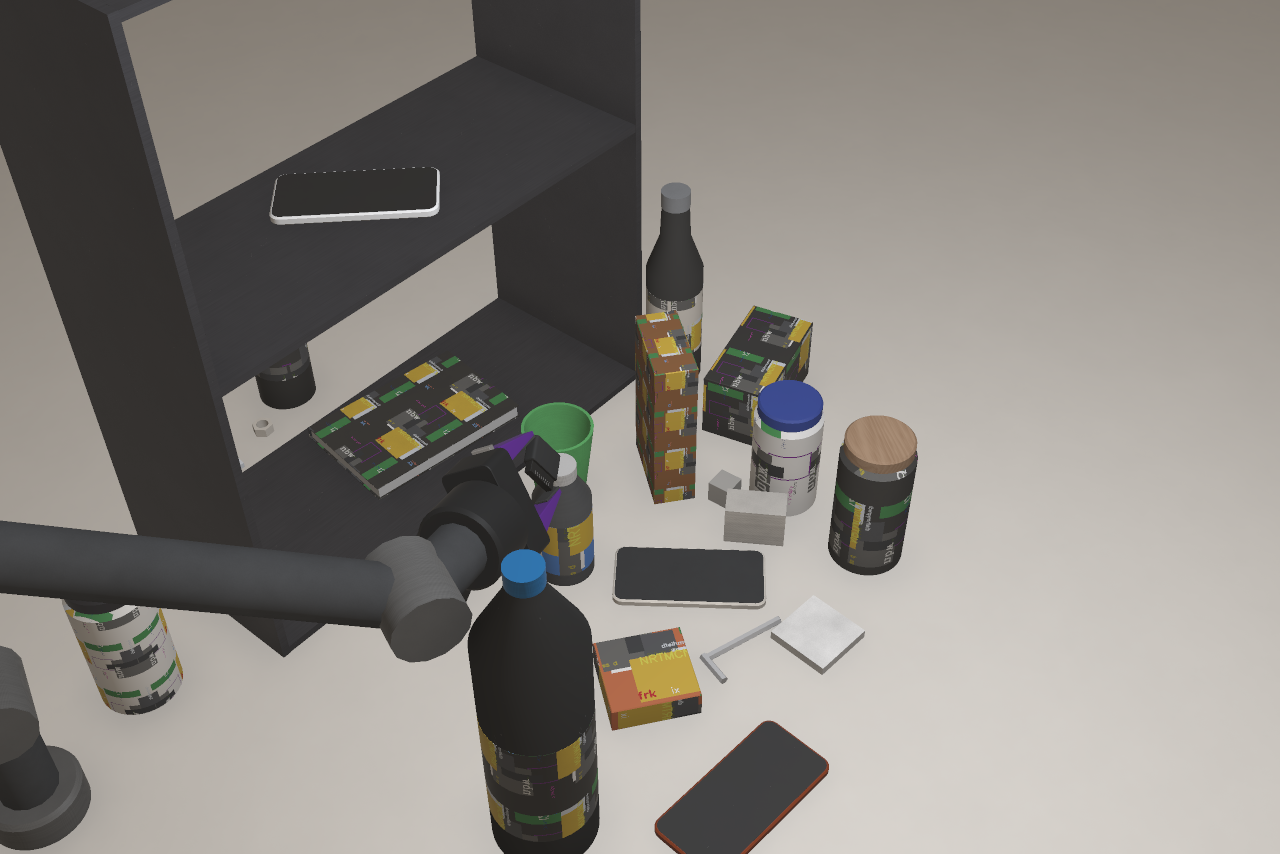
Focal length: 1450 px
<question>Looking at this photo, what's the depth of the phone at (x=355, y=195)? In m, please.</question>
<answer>It's 1.27 m away.</answer>
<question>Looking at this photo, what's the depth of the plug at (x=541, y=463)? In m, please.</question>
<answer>It's 1.22 m away.</answer>
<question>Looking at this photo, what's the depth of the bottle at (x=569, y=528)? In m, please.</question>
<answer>It's 1.31 m away.</answer>
